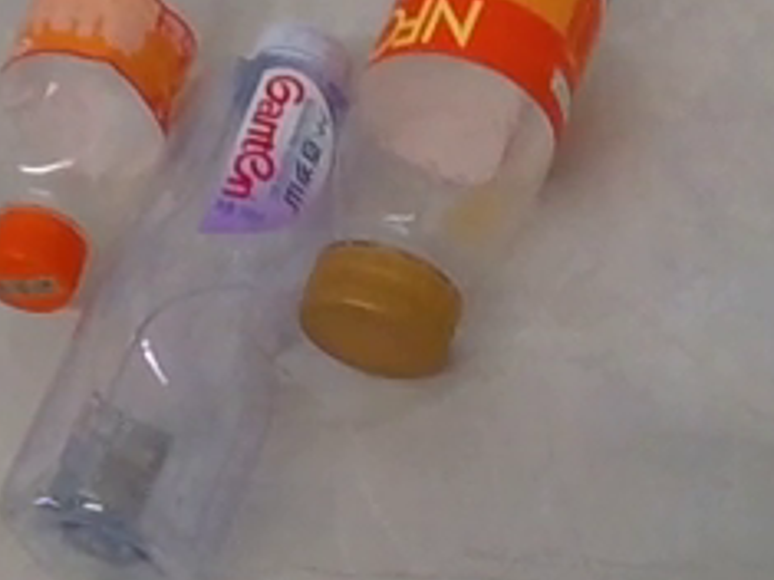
**After swapping the brown cap at (377,308) with the small bottle at (495,21), is the brown cap at (377,308) on the right or left side of the small bottle at (495,21), as seen by the camera?**
Right

**If the small bottle at (495,21) tows the brown cap at (377,308) behind it, which way is the pair heading in the image, right or left?**
Right

